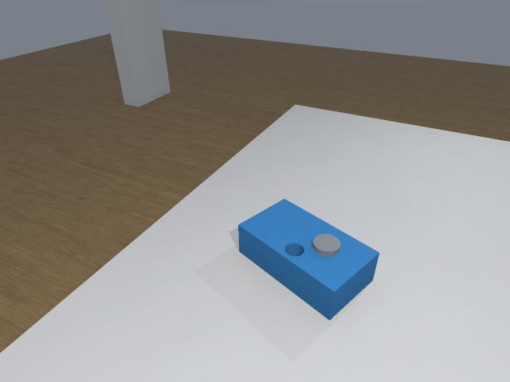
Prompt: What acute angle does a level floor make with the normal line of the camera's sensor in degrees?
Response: 33

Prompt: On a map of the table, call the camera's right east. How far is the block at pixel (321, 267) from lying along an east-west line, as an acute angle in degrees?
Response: 47

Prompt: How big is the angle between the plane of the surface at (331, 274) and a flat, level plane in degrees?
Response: 0

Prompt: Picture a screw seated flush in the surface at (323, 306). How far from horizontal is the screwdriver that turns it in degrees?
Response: 0

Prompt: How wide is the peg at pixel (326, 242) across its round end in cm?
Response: 3.1

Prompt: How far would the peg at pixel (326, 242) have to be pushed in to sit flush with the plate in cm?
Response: 0.7

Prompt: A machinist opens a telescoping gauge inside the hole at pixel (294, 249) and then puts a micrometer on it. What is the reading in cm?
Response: 2.3

